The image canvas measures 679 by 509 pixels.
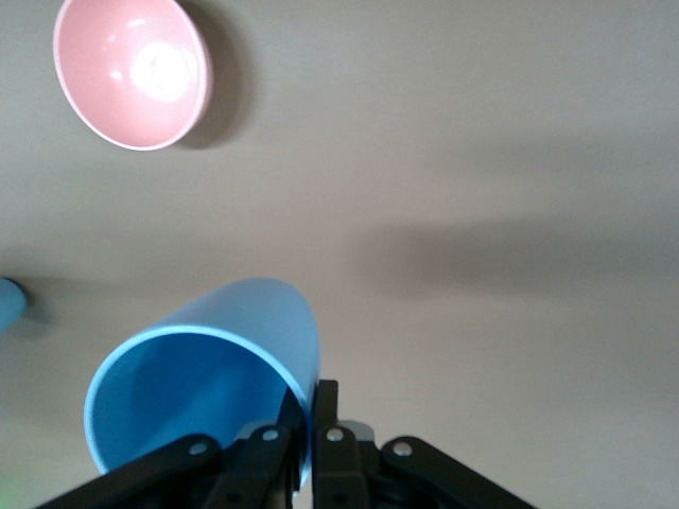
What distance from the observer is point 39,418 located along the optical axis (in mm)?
598

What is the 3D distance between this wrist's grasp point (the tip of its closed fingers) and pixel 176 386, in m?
0.07

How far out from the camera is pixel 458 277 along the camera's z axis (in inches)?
16.90

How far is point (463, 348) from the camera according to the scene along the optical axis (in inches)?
18.09

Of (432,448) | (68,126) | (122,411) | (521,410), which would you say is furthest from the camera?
(521,410)

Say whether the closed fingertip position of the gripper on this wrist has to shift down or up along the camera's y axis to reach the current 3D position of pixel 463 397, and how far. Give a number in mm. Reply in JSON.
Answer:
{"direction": "down", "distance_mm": 107}

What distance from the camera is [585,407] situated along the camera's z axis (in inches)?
18.35

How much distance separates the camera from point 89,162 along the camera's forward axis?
1.439ft

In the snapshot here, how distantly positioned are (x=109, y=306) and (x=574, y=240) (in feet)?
1.75

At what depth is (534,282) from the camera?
1.378ft

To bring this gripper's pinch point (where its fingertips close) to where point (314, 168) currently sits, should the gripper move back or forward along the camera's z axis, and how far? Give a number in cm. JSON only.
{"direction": "forward", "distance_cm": 24.4}

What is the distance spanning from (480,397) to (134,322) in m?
0.43

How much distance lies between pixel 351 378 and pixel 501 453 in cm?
21.1

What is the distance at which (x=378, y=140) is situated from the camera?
390 mm

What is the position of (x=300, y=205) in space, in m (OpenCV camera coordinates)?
(-0.043, -0.052, 0.424)

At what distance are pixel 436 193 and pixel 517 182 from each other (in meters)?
0.07

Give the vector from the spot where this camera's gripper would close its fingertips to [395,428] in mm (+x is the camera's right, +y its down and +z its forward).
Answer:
(77, 158, 350)

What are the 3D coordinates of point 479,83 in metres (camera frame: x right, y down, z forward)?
(0.121, -0.153, 0.360)

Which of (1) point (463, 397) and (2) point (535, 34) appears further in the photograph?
(1) point (463, 397)

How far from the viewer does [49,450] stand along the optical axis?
0.62 meters

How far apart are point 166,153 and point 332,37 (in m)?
0.20

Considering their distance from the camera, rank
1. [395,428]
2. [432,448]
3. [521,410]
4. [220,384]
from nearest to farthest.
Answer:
[432,448], [220,384], [521,410], [395,428]

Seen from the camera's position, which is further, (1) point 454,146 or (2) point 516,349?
(2) point 516,349

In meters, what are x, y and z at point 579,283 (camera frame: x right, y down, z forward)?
(0.241, 0.028, 0.414)

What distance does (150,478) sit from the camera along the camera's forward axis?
0.321 feet

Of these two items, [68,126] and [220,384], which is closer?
[220,384]

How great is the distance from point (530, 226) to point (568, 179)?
0.05m
